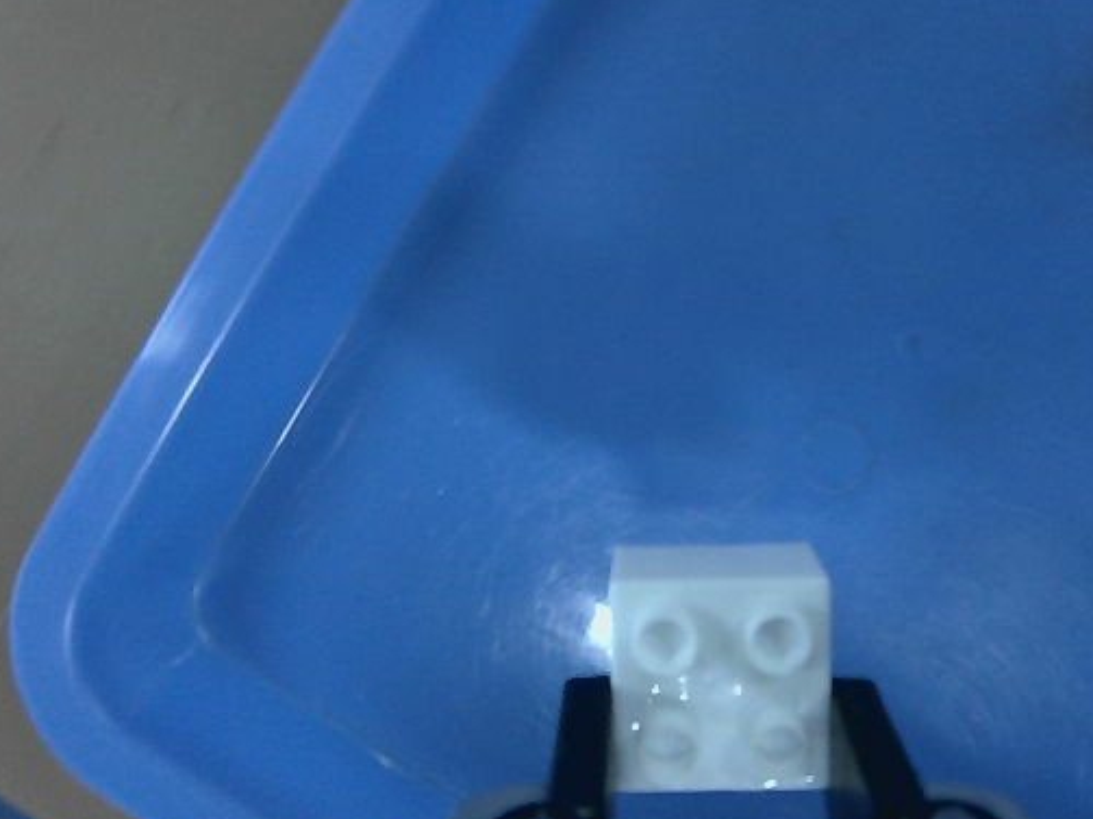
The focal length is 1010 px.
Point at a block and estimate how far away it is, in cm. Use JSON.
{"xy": [720, 626], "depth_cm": 14.1}
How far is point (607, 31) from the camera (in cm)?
21.9
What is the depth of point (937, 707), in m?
0.227
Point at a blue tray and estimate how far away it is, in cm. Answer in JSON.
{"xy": [865, 200], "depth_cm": 21.8}
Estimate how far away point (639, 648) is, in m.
0.141
